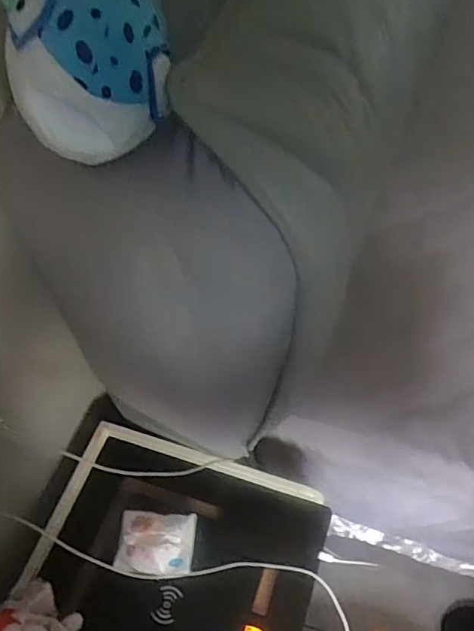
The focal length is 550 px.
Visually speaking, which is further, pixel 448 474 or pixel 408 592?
pixel 408 592

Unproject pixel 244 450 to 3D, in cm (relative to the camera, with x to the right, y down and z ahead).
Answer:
(1.1, 21.0, 83.7)

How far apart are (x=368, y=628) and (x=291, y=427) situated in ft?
1.70

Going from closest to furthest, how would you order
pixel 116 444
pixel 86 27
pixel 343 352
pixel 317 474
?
pixel 86 27
pixel 116 444
pixel 317 474
pixel 343 352

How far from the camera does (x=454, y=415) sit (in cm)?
97.1

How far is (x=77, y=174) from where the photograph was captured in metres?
0.47

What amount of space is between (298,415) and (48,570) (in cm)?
44.5

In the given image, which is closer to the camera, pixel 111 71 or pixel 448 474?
pixel 111 71

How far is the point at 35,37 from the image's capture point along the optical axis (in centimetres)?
42.2

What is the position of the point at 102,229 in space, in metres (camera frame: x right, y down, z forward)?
(-0.113, -0.071, 0.483)

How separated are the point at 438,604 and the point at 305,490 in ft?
1.76

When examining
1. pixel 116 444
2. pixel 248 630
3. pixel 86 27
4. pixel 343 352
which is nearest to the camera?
pixel 86 27

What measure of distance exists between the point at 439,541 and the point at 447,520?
79 millimetres

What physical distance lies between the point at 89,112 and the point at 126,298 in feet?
0.54

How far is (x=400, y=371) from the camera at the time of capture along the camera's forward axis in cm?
112.5

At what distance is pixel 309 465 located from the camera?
0.95m

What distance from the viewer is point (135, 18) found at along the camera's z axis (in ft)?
1.41

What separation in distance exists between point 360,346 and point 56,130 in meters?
0.78

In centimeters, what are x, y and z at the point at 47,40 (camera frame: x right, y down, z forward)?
(-13.4, -19.2, 42.0)

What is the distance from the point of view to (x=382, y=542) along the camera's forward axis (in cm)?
110.3

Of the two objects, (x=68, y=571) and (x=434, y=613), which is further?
(x=434, y=613)

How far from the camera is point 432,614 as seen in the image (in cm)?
108.4

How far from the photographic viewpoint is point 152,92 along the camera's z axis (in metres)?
0.45
